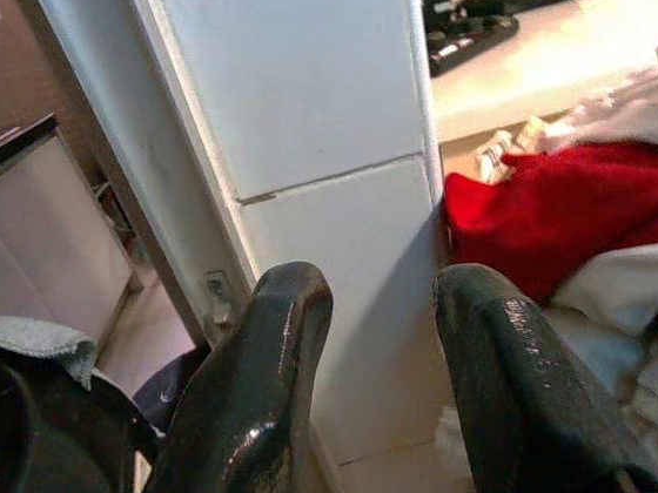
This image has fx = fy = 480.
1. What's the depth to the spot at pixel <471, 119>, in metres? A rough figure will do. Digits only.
0.51
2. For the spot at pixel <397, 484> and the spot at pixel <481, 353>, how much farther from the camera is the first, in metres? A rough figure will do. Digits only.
0.42
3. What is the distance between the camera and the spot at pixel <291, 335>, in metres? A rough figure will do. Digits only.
0.07
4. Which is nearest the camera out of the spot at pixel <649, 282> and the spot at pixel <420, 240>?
spot at pixel <649, 282>
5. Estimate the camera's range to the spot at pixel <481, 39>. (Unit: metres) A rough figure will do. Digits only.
0.66
